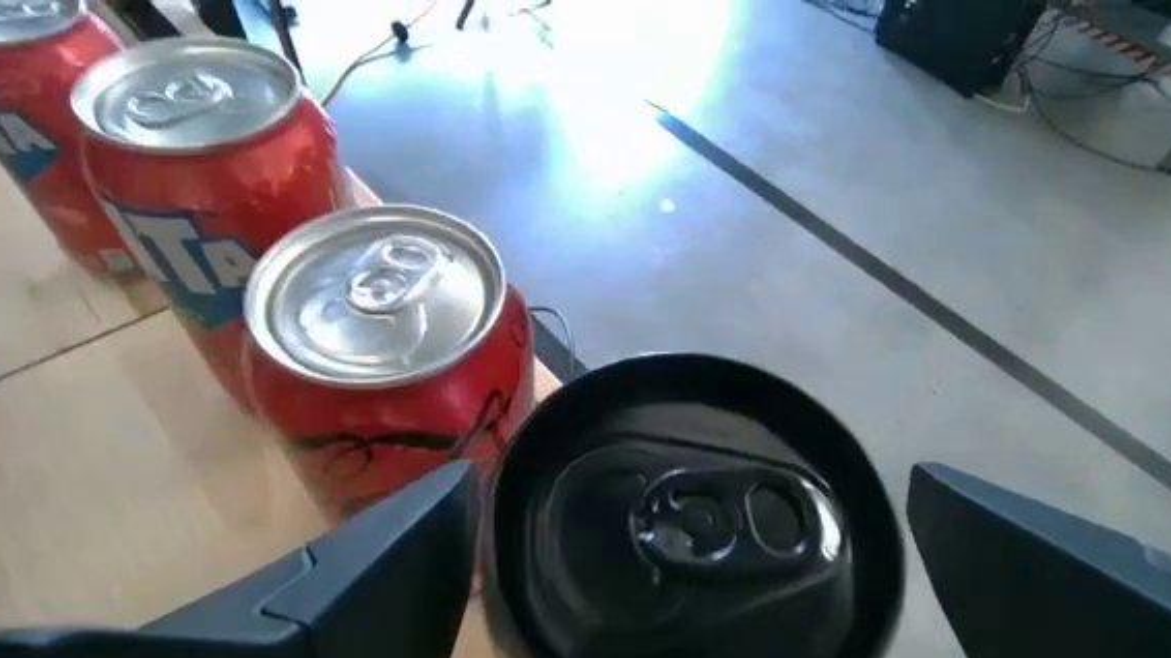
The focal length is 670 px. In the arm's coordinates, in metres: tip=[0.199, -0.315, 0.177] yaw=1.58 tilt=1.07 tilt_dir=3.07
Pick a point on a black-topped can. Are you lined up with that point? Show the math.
Black-topped can: at (687, 526)
Where the gripper would land if it went straight down: (712, 488)
Offset right in the picture: about -0.007 m
Offset up in the picture: about -0.015 m
Picture right, in the arm's axes = (cos(yaw), sin(yaw)) = (cos(1.58), sin(1.58)) = (-0.009, 1.000)
Picture up, in the arm's axes = (-sin(yaw), cos(yaw)) = (-1.000, -0.009)
Move = offset right * picture right + offset up * picture up = -0.007 * (-0.009, 1.000) + (-0.015) * (-1.000, -0.009) = (0.015, -0.007) m
Goal = tip + move = (0.199, -0.315) + (0.015, -0.007) = (0.214, -0.322) m
Distance to move = sqrt(0.015^2 + (-0.007)^2) = 0.017 m
Lined up (within 0.02 m)? 0.017 < 0.02, so yes
